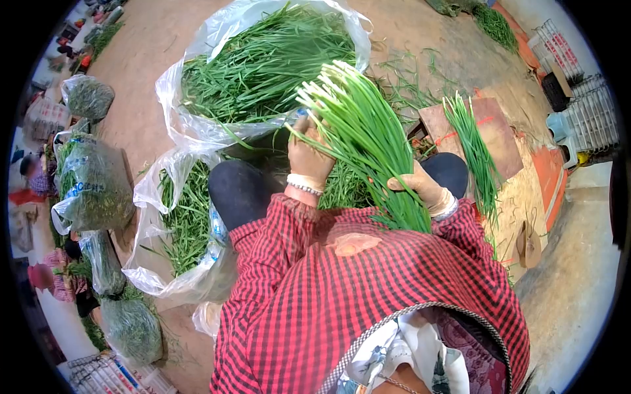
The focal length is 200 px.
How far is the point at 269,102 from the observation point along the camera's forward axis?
0.45 meters

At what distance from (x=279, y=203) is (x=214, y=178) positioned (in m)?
0.18

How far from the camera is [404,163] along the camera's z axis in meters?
0.29

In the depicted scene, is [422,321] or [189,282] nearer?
[422,321]

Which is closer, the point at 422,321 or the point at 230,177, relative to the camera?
the point at 422,321

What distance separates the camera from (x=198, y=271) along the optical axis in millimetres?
507

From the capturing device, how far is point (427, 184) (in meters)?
0.29

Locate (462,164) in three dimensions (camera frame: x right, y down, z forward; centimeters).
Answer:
(33.6, -8.2, 37.8)

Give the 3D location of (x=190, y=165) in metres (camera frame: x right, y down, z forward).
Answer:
(-0.398, -0.108, 0.531)

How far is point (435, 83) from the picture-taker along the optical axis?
2.665ft

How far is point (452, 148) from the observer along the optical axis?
0.50m

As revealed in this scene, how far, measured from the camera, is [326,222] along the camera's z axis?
452 mm

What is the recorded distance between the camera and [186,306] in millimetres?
853

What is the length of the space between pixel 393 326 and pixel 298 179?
268mm

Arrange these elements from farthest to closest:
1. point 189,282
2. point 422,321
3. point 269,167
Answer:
point 269,167 → point 189,282 → point 422,321

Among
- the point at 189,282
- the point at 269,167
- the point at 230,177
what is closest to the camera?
the point at 230,177

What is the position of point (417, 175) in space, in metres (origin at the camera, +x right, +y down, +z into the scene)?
(0.156, -0.038, 0.290)

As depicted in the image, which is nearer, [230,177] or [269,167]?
[230,177]

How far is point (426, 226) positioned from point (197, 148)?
0.54m

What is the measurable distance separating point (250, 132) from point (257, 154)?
34.9 centimetres

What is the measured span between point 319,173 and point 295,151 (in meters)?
0.06

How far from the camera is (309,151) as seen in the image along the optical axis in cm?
34.5

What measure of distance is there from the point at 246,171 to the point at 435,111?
1.888 ft
